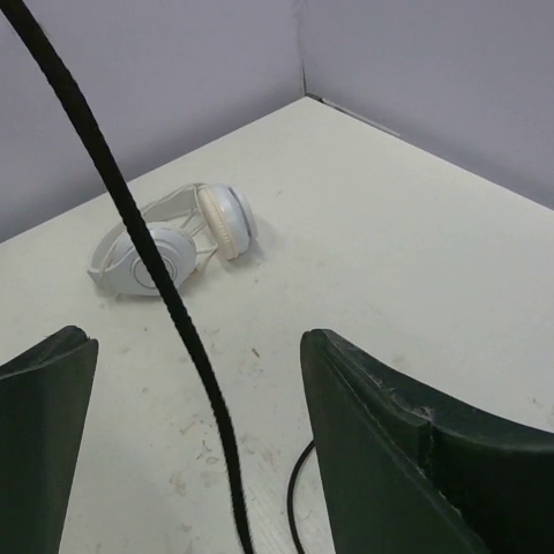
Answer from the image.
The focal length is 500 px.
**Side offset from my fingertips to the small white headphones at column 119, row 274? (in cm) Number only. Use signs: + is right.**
-8.9

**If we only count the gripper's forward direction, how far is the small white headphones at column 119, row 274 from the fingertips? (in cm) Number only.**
26.5

